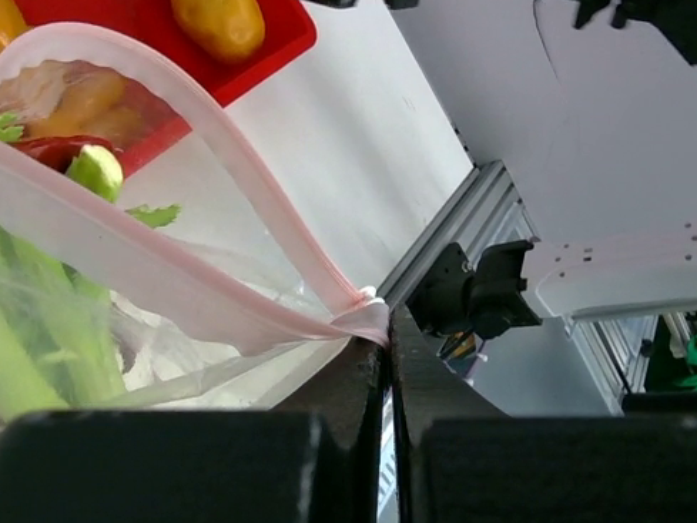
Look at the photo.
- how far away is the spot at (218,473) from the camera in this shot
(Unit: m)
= 0.033
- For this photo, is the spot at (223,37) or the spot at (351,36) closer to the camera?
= spot at (223,37)
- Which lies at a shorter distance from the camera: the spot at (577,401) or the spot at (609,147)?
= spot at (609,147)
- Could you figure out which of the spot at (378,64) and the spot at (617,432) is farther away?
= spot at (378,64)
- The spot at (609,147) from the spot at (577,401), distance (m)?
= 0.411
